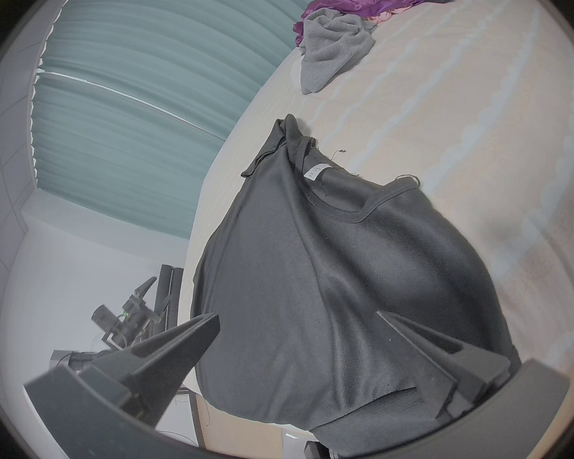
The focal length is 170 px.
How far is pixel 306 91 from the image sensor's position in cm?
30.2

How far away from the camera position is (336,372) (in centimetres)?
10.7

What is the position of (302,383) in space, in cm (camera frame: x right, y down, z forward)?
(1.4, 14.6, 12.6)

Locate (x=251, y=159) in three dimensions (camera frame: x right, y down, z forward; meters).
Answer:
(-0.095, -0.189, 0.437)

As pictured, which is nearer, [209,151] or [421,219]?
[421,219]

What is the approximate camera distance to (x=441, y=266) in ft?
0.27

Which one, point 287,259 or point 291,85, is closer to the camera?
point 287,259

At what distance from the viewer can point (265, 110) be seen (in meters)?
0.54

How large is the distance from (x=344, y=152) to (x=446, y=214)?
131 millimetres

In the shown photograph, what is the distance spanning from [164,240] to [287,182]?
8.500 feet

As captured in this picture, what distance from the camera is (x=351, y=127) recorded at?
186 millimetres

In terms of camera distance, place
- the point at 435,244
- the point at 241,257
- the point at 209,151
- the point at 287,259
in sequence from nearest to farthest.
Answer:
1. the point at 435,244
2. the point at 287,259
3. the point at 241,257
4. the point at 209,151

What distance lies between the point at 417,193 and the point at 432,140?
5.9 cm

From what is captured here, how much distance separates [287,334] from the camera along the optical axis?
0.16 m

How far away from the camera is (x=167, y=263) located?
6.583ft

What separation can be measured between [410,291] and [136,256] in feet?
8.62

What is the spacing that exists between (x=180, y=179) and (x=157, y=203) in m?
0.51

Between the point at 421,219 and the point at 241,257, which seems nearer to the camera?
the point at 421,219

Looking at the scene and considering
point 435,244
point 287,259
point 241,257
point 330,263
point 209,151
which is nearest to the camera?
point 435,244

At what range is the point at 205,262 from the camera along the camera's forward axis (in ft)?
1.52

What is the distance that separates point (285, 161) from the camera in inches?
9.85

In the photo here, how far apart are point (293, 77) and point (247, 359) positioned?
584mm

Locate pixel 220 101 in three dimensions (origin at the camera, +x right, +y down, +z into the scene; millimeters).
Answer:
(-564, -1076, 1168)
